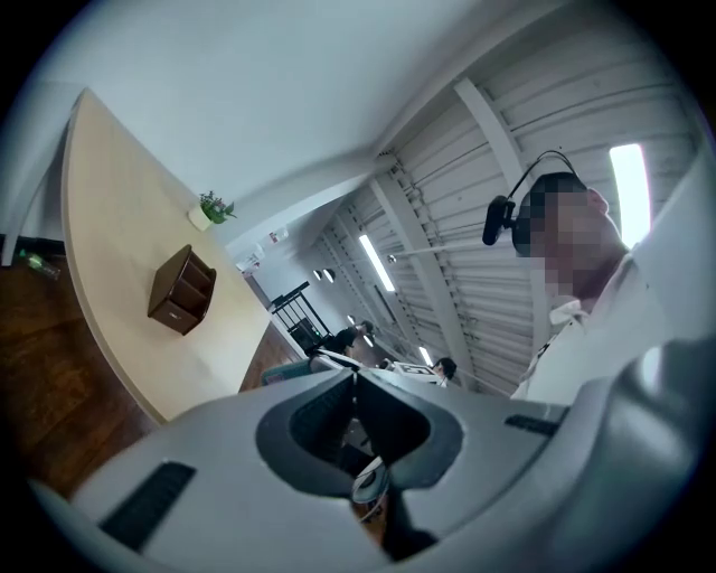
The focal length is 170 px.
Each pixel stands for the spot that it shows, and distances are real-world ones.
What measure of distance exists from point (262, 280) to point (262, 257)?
2201mm

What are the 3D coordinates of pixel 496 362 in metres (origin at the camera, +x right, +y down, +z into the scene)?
(2.608, 1.430, 2.492)

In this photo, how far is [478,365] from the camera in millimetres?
3030

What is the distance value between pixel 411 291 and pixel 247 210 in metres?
3.40

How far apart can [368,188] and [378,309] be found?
3000mm

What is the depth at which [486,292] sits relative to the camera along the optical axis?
205.1 centimetres

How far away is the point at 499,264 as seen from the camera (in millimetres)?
1665

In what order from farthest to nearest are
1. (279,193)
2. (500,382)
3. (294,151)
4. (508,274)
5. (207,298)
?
(500,382), (508,274), (279,193), (294,151), (207,298)

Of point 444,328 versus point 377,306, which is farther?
point 377,306

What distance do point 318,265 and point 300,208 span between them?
114.34 inches

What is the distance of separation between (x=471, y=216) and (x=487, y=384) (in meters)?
3.31

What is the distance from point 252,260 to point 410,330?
13.481ft

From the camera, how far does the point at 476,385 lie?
321.2 centimetres

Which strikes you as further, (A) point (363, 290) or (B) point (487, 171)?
(A) point (363, 290)

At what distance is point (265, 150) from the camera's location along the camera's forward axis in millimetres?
877

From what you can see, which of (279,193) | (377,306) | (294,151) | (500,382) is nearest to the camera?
(294,151)

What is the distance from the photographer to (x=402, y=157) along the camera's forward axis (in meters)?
1.85

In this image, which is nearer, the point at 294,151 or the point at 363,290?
the point at 294,151

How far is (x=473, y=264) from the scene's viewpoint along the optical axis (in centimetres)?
200.1

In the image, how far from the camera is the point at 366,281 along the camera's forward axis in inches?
173.61

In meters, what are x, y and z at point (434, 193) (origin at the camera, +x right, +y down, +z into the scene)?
(0.965, -1.165, 1.848)

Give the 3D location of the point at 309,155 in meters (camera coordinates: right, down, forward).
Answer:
(-0.423, -1.158, 1.241)

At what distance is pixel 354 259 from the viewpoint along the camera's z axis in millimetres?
4432
